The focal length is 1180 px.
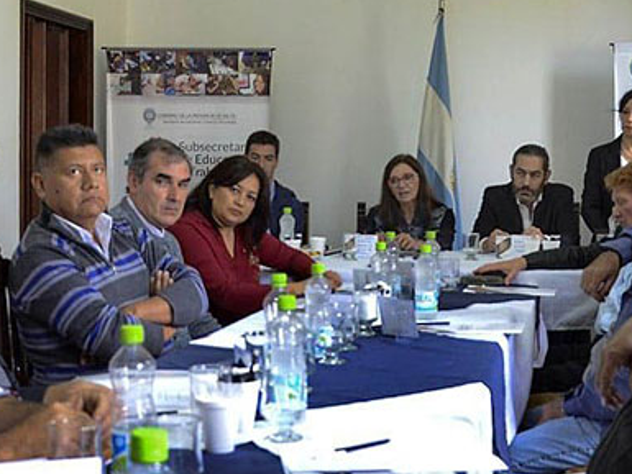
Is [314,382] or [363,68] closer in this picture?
[314,382]

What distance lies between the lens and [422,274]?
3.86m

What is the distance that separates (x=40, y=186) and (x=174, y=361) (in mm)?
883

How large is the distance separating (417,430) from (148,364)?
0.50 meters

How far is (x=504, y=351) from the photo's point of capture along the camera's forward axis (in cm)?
317

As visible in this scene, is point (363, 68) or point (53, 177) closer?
point (53, 177)

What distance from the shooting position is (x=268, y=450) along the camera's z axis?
188cm

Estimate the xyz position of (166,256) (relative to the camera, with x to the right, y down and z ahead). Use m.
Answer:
(-0.48, 0.06, 3.84)

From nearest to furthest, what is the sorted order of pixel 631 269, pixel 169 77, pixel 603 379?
pixel 603 379, pixel 631 269, pixel 169 77

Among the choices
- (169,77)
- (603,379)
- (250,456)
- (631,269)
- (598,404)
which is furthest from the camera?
(169,77)

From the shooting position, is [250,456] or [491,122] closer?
[250,456]

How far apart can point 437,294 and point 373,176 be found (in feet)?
15.1

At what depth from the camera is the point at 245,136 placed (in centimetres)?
800

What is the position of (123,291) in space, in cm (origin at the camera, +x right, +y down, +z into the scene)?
(-56, 16, 347)

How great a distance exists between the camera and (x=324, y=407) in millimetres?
2217

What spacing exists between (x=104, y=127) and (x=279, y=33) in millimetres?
1402

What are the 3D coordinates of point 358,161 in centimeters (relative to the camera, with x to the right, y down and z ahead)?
(31, -54, 848)

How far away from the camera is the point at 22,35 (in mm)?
6967

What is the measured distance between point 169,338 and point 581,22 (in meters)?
5.45

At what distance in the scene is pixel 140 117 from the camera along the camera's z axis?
8.09m

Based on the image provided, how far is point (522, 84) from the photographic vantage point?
26.9ft

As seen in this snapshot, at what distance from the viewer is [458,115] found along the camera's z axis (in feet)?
27.2

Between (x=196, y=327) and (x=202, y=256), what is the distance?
0.44 metres
